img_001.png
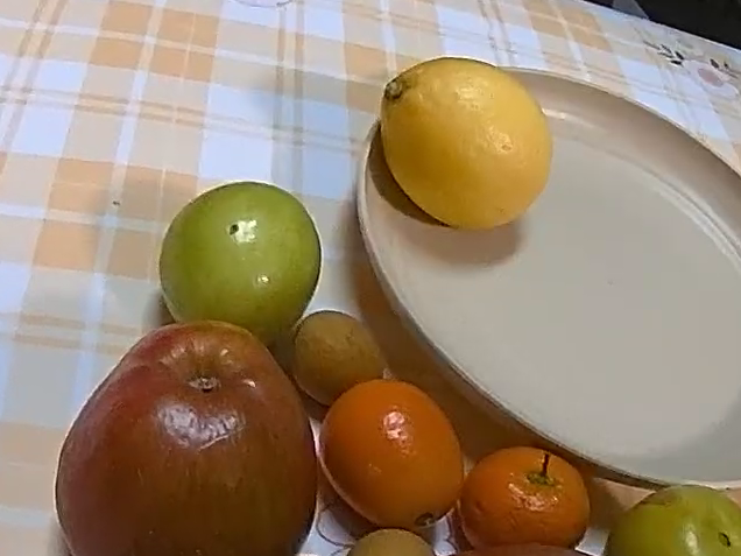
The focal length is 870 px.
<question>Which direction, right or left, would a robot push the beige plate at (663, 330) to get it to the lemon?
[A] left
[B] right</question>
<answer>[A]</answer>
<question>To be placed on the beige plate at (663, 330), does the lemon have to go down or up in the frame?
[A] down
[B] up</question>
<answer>[A]</answer>
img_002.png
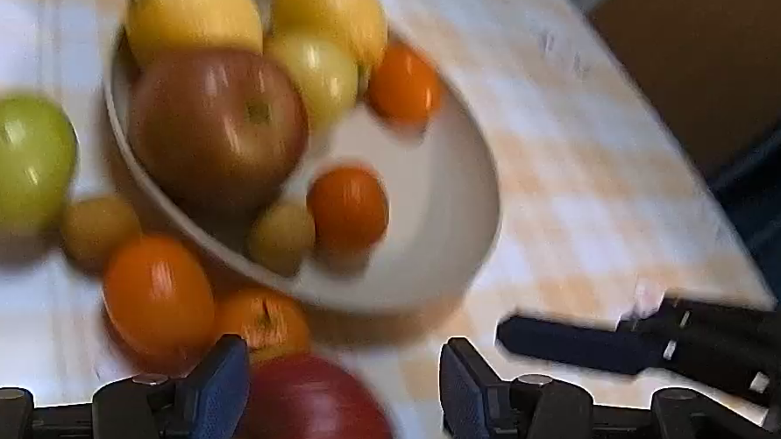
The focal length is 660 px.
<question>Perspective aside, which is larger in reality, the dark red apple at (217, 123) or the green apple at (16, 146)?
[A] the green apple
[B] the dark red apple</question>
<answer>[B]</answer>
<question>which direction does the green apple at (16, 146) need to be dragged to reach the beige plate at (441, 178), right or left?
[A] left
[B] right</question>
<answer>[B]</answer>
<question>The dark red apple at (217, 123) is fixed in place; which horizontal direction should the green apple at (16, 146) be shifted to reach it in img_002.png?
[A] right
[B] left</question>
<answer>[A]</answer>
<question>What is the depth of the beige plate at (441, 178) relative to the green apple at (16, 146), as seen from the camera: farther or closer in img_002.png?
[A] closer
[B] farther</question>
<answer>[B]</answer>
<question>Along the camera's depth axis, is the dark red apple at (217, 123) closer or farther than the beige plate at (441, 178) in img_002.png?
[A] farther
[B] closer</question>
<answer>[B]</answer>
